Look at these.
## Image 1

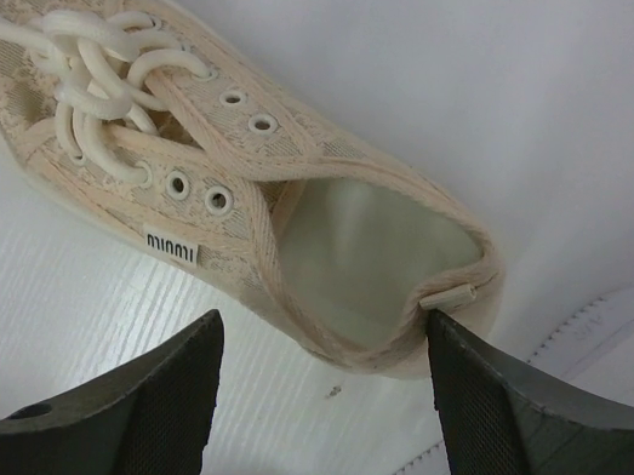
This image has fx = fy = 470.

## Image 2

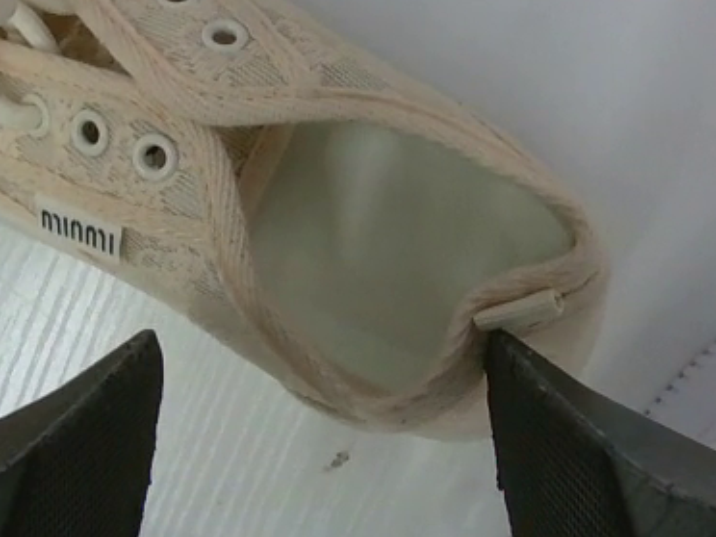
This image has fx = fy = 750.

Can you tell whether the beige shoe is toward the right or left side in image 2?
left
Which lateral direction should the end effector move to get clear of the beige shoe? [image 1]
right
